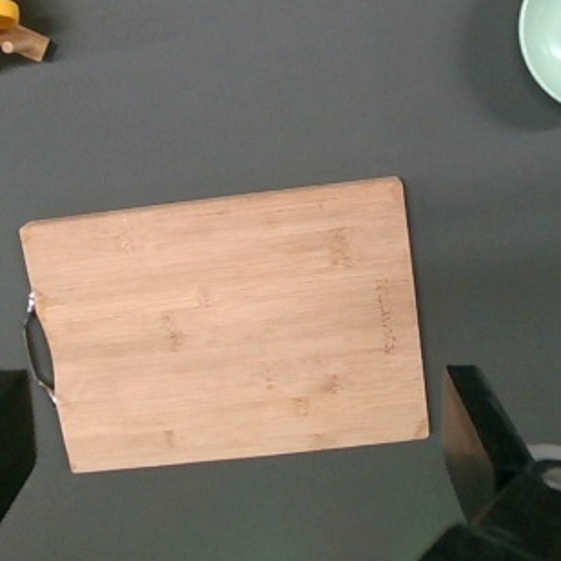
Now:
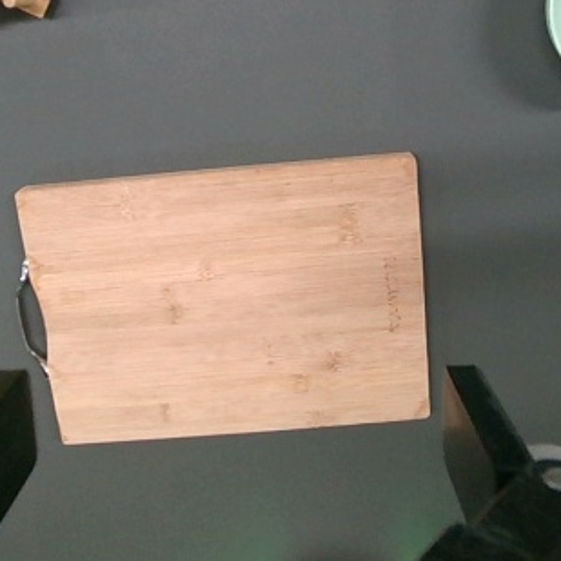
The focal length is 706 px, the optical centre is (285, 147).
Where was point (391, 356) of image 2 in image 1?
[387, 377]
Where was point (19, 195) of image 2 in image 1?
[23, 230]
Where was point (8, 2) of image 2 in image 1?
[6, 48]
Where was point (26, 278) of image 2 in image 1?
[32, 310]
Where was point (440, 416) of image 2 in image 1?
[440, 432]
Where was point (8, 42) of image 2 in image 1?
[9, 85]
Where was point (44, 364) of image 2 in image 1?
[52, 393]
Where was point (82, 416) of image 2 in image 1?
[90, 445]
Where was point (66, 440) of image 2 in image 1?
[74, 468]
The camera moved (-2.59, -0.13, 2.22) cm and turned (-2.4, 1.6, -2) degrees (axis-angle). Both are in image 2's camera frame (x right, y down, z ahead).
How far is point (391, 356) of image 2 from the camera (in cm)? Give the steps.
Same point in image 1: (387, 377)
Lens distortion: small
Corrected for the turn = (387, 377) rotated by (2.4, -1.6, 2) degrees = (358, 347)
Disparity in x = 358 - 391 = -33 px
Pixels from centre = 358 - 285 = 73 px
Depth = (focal length * move right - pixels from centre * move ahead) / disparity = (706 * (-2.59) - 73 * 2.22) / (-33) = (-1828.54 - 162.06) / (-33) = -1990.6 / (-33) = 60.3 cm
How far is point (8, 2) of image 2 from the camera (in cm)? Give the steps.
Same point in image 1: (6, 48)
Lens distortion: small
Corrected for the turn = (6, 48) rotated by (2.4, -1.6, 2) degrees = (-15, 6)
Disparity in x = -15 - 8 = -23 px
Pixels from centre = -15 - 285 = -300 px
Depth = (focal length * move right - pixels from centre * move ahead) / disparity = (706 * (-2.59) - (-300) * 2.22) / (-23) = (-1828.54 - (-666)) / (-23) = -1162.54 / (-23) = 50.5 cm
